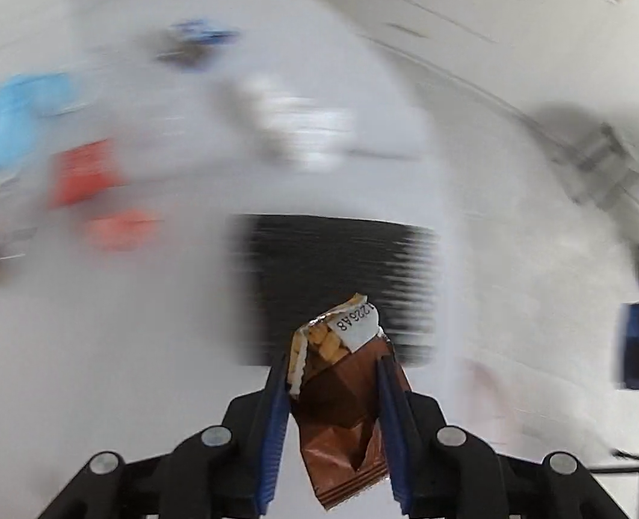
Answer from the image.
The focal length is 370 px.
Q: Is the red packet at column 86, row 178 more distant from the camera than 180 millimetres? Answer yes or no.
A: Yes.
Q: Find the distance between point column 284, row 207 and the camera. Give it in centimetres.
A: 28.6 centimetres.
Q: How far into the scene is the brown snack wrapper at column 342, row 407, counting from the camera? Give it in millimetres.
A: 107 millimetres.
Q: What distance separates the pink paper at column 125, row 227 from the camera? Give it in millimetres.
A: 231 millimetres.
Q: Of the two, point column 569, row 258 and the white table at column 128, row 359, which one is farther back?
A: Point column 569, row 258.
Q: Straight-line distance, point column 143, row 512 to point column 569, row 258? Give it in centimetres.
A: 180.7 centimetres.
